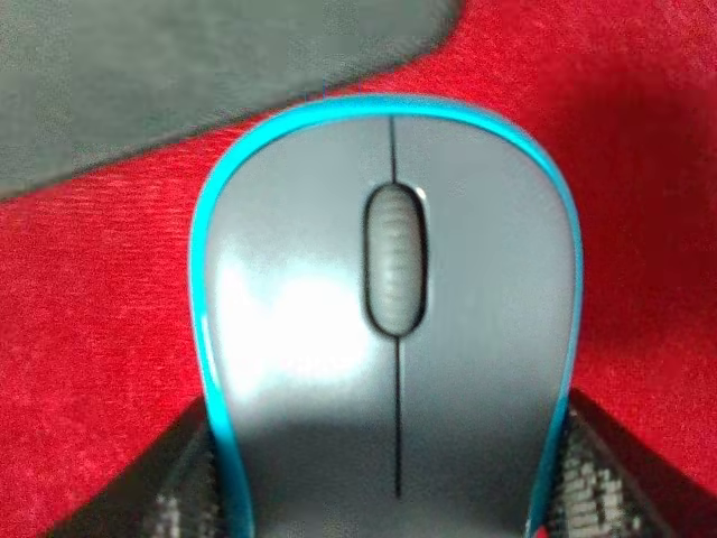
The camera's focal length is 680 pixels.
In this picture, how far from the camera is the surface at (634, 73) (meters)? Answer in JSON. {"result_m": 0.191}
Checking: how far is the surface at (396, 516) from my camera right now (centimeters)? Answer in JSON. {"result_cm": 10.1}
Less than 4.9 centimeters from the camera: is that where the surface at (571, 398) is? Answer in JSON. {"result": false}
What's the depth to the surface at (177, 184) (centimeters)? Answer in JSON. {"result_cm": 21.8}
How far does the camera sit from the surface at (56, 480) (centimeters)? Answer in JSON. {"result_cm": 28.1}
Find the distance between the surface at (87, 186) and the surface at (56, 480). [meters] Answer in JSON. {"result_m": 0.133}
